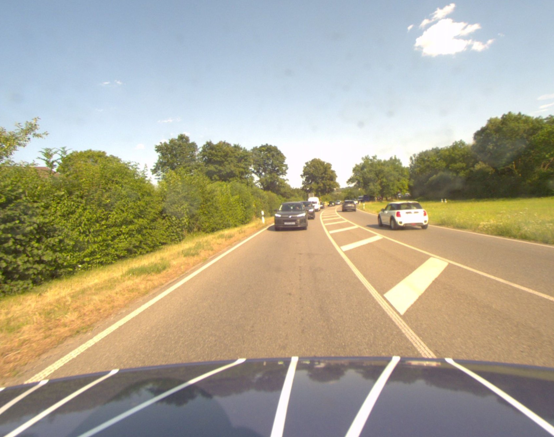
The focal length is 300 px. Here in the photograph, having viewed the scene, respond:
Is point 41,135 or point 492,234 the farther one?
point 492,234

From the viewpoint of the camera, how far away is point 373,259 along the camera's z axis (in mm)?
8415

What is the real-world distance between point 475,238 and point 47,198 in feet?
46.1

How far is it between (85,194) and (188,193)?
743 cm

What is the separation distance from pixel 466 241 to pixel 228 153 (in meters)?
62.4

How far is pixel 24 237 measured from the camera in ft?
20.7

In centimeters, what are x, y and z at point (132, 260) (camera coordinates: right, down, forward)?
(-469, 135, 1018)

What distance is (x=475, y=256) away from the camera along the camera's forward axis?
794 centimetres

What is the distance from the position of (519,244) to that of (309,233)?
9065 millimetres

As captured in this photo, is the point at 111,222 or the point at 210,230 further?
the point at 210,230

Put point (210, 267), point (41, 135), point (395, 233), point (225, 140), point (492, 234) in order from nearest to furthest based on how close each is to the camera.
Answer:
1. point (210, 267)
2. point (41, 135)
3. point (492, 234)
4. point (395, 233)
5. point (225, 140)

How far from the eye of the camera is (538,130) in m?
53.2

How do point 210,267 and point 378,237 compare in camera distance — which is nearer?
point 210,267

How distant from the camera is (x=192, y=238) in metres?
15.1

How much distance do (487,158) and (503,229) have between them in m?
75.9

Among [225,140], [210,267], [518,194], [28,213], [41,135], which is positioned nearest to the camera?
[28,213]

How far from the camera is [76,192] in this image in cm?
890

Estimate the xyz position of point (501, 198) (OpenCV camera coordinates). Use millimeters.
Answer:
(42363, -3844, 53548)

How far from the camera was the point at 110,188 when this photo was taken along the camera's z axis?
31.4 feet

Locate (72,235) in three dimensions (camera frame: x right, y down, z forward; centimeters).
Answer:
(-500, 42, 775)

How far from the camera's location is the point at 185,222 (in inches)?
578

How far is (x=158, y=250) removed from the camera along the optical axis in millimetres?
11329

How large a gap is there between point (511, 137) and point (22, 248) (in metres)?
74.5
